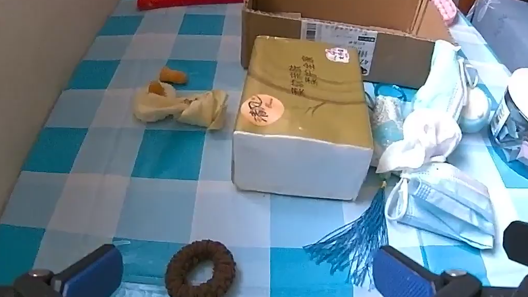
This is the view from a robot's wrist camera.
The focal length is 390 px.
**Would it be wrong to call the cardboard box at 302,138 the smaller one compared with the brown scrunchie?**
Yes.

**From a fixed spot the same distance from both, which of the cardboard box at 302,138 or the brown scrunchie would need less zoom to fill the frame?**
The cardboard box.

